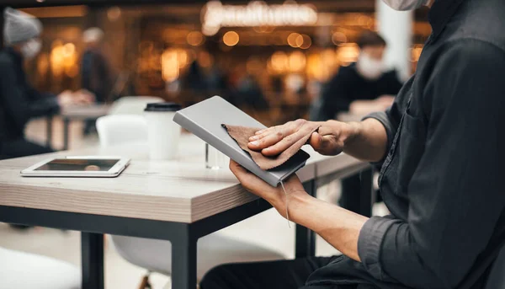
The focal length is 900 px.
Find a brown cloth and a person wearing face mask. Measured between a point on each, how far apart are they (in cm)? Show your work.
Brown cloth: at (258, 156), depth: about 156.6 cm
Person wearing face mask: at (359, 97), depth: about 411.1 cm
Gap in the image plane: about 53.6 cm
Depth gap = 411.1 - 156.6 = 254.5 cm
Total distance = sqrt(gap in the image plane^2 + depth gap^2) = sqrt(53.6^2 + 254.5^2) = 260.1 cm
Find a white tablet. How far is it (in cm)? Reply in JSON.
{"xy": [78, 167], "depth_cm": 171.4}
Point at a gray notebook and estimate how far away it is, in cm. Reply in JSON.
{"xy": [224, 143], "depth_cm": 157.4}
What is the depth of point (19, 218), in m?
1.615
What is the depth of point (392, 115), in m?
1.886
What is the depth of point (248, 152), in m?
1.569
